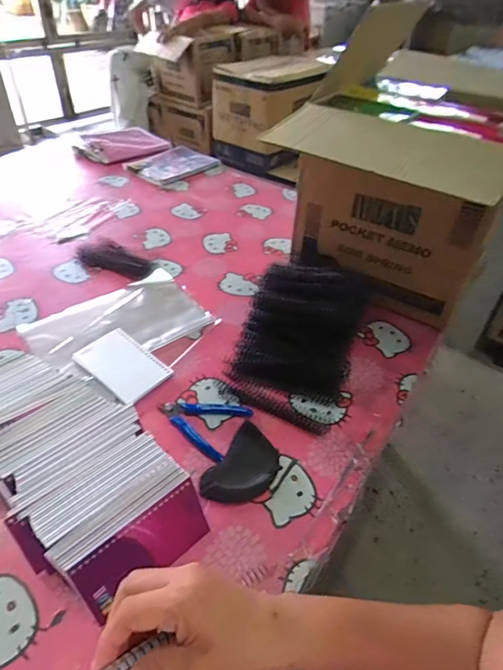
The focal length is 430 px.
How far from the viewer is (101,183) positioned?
1.104m

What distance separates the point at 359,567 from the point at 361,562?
15mm

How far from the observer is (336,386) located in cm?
61.0

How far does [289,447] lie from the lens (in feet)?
1.776

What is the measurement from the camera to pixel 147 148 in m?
1.221

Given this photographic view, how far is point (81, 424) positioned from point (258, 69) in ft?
5.716

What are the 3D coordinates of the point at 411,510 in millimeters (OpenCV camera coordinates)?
(506, 557, 1369)

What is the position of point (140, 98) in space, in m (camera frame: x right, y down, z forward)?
(-0.568, -1.216, 2.220)

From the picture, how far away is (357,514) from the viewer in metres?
1.287

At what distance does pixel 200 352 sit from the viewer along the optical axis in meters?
0.662

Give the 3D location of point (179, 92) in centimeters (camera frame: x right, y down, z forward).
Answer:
(-35.4, -119.1, 212.0)

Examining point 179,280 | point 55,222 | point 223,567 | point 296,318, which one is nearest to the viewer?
point 223,567

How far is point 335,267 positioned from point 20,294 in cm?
54.8

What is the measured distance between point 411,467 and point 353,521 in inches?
13.85

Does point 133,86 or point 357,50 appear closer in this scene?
point 357,50

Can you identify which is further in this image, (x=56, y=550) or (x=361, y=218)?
(x=361, y=218)

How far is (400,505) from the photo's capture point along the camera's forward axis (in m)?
1.369

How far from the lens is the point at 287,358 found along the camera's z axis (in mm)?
623

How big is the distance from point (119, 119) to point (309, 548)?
7.683 feet

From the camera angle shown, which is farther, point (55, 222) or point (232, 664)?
point (55, 222)

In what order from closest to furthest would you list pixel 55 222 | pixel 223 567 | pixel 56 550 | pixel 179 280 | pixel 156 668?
pixel 156 668 < pixel 56 550 < pixel 223 567 < pixel 179 280 < pixel 55 222

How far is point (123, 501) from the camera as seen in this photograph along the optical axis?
1.348 ft

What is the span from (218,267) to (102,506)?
0.519 metres
